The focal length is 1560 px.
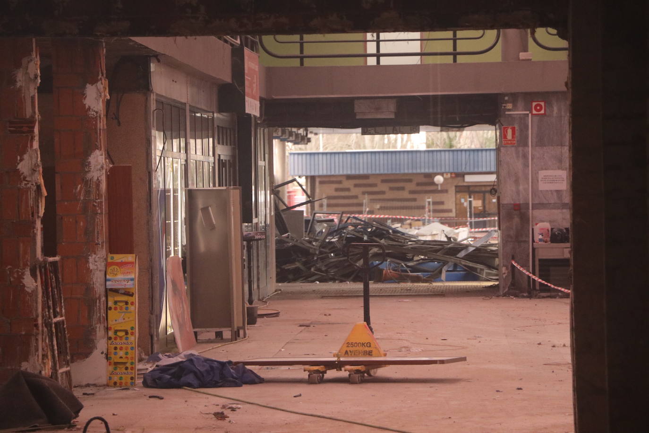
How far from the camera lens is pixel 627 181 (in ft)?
30.1

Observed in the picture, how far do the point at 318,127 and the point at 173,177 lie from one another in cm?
1206

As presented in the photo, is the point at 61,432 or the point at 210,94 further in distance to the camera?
the point at 210,94

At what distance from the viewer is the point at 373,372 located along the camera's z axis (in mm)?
15653

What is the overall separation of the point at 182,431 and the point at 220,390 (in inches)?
120

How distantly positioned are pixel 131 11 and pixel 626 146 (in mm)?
3289

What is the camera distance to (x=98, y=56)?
591 inches

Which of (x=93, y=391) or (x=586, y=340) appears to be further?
(x=93, y=391)

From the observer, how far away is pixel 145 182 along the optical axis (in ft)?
58.7

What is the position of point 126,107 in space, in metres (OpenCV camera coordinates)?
(-2.26, -1.24, 17.87)

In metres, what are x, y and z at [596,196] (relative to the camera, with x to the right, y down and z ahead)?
(1.61, -0.12, 9.26)

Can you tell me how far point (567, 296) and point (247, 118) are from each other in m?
6.55

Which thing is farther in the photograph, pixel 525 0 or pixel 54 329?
pixel 54 329

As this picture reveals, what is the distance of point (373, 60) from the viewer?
29688 mm

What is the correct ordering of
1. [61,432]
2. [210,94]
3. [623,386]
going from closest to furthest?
[623,386] → [61,432] → [210,94]

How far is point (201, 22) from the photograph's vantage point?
997 centimetres

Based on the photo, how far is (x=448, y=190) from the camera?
7929 centimetres

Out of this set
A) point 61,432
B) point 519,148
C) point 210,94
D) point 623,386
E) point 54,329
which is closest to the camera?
point 623,386

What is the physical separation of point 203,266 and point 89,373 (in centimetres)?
520

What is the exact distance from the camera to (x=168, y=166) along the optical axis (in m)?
19.7

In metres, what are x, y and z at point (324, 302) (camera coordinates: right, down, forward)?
(0.00, 1.58, 28.76)

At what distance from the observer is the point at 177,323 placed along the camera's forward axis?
1861 cm

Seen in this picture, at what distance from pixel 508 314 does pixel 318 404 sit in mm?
11600
